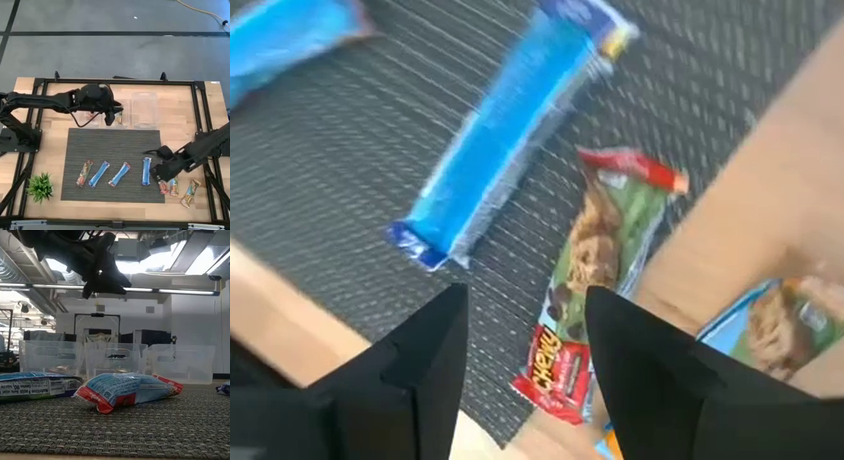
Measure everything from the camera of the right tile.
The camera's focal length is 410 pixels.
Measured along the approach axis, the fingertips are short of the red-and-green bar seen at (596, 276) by six centimetres.
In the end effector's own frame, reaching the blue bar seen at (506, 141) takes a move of zero centimetres left, three centimetres up and nine centimetres forward.
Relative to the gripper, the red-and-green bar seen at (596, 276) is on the right.
